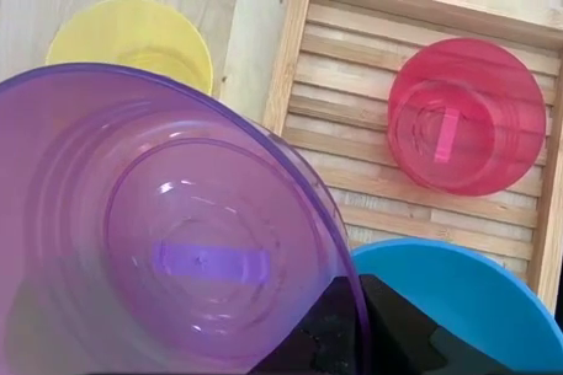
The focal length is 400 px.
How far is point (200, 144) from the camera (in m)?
0.123
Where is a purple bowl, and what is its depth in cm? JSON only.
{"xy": [132, 250], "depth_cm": 13.8}
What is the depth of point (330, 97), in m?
0.332
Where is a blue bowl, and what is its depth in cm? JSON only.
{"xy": [450, 280], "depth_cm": 21.8}
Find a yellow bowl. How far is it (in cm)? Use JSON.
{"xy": [129, 32], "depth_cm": 31.0}
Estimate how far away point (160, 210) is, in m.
0.134
